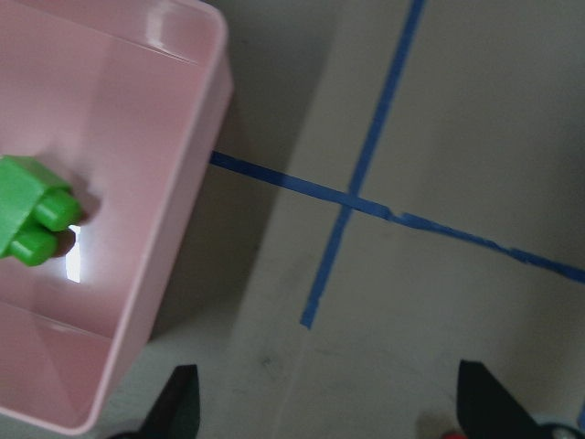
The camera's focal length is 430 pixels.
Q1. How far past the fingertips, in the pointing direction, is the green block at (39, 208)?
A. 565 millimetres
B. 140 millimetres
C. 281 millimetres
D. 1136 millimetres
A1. B

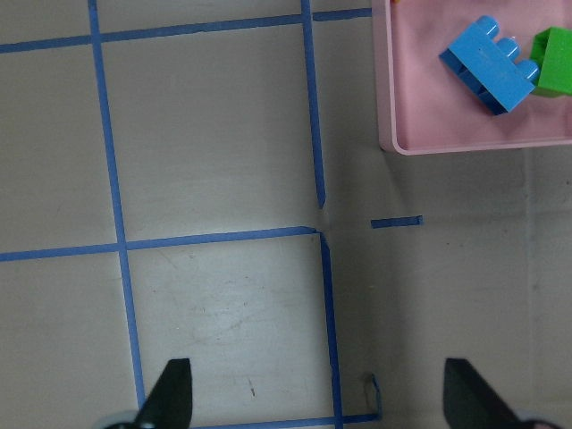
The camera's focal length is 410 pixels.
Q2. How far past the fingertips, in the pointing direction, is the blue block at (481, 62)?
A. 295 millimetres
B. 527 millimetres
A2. A

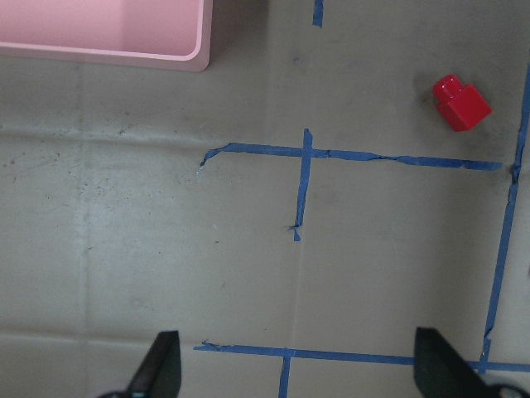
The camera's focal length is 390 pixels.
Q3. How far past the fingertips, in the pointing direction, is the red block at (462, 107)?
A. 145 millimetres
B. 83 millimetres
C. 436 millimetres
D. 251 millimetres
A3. D

